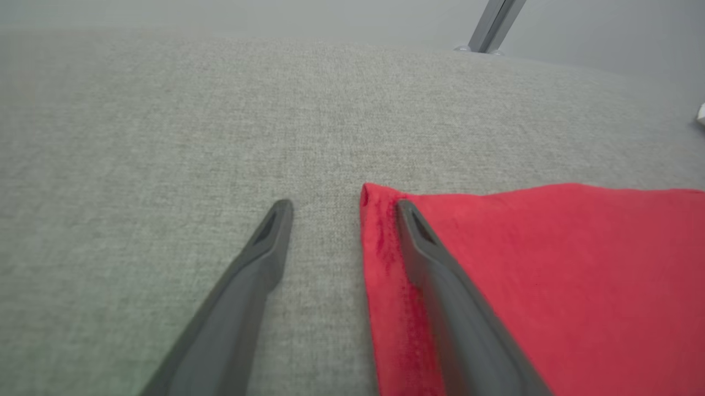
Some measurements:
[INFO] the spot at (56, 190) z distance from camera: 99 millimetres.
[INFO] the spot at (86, 158) distance from lens: 109 millimetres.
[INFO] distance from camera to the spot at (151, 242): 91 millimetres.
[INFO] Euclidean distance the spot at (86, 158) to the spot at (245, 258): 95 millimetres.
[INFO] straight-line distance the spot at (285, 48) to the spot at (151, 242): 153 millimetres.
[INFO] the spot at (285, 48) depth value: 187 millimetres.
[INFO] point-to-point distance the spot at (644, 312)–the spot at (79, 100): 266 millimetres.
